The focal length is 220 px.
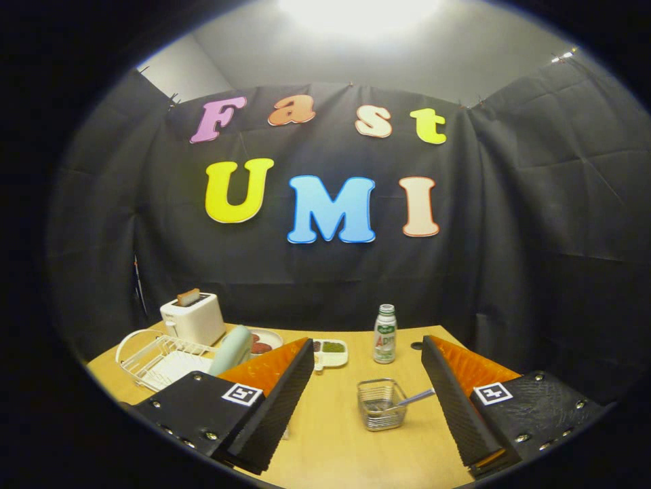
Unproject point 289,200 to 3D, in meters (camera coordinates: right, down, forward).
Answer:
(-0.149, -0.204, 0.877)

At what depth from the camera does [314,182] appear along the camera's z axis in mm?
881

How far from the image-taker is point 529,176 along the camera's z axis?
21.48 inches

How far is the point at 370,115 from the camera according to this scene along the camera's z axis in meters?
0.888

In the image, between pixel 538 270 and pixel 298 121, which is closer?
pixel 538 270

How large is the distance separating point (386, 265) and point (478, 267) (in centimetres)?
44.7

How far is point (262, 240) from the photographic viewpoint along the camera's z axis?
870 millimetres

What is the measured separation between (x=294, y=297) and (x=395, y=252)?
0.463 metres

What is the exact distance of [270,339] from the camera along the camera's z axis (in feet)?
2.198

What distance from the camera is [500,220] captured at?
727 millimetres

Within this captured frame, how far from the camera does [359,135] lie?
0.888 m

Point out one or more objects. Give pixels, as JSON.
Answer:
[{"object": "dish rack", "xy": [156, 358]}, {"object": "counter", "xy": [332, 441]}]

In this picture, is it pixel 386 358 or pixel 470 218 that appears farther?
pixel 470 218

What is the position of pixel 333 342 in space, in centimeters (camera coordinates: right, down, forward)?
(1.2, 35.4, 64.3)

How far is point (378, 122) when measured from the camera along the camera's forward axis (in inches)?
35.03

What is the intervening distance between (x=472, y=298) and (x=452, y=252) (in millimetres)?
281

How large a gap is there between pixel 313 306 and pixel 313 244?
289 mm
